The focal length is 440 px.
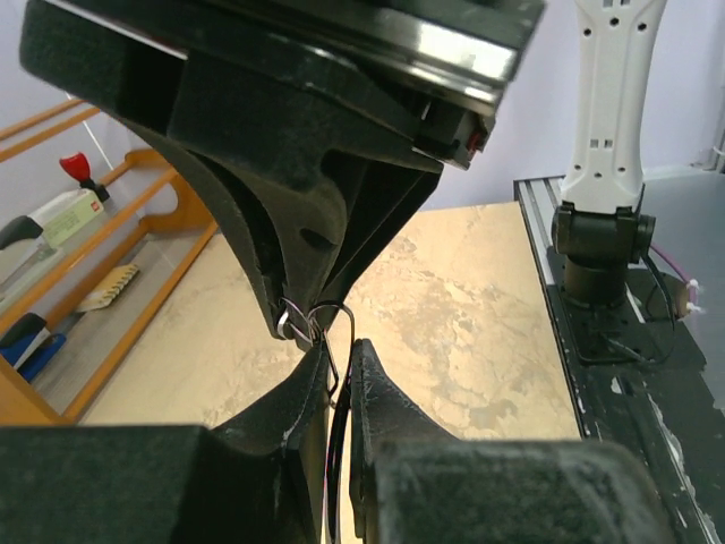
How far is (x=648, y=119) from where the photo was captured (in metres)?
0.657

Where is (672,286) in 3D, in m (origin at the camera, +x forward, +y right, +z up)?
(0.496, 0.346, -0.012)

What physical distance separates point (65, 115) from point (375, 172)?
683mm

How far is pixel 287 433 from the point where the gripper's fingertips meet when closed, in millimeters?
75

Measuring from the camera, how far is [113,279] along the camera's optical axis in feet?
2.505

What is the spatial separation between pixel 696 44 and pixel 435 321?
1.707 ft

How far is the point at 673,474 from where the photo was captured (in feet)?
1.147

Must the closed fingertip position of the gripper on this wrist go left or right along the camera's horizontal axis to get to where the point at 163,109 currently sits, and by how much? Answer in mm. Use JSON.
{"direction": "left", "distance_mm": 24}

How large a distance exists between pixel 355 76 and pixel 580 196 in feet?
1.323

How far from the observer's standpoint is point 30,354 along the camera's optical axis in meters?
0.625

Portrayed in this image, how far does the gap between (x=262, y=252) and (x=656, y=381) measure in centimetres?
43.4

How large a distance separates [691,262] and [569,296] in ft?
0.529

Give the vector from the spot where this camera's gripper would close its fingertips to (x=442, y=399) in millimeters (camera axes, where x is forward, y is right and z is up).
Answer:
(306, 85, -103)

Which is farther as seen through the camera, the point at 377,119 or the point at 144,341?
the point at 144,341

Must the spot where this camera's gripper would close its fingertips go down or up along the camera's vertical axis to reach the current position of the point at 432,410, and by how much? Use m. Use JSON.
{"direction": "down", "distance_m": 0.112}

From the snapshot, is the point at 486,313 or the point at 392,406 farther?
the point at 486,313

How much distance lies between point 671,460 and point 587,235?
20.4 cm

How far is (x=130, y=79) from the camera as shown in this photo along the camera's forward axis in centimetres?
6.1

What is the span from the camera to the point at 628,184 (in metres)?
0.381

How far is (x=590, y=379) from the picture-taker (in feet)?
1.422

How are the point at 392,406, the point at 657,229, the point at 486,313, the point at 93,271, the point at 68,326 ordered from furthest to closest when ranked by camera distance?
1. the point at 93,271
2. the point at 68,326
3. the point at 657,229
4. the point at 486,313
5. the point at 392,406

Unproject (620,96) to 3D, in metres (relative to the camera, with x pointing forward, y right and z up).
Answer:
(0.340, 0.196, 0.139)

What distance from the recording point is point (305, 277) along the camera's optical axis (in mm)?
112

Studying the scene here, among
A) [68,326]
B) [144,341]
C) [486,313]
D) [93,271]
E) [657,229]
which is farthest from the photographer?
[93,271]

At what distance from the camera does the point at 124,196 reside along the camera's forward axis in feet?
2.311

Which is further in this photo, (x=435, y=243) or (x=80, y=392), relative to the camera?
(x=435, y=243)

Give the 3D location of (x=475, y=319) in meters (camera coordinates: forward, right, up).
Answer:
(0.534, 0.130, -0.052)
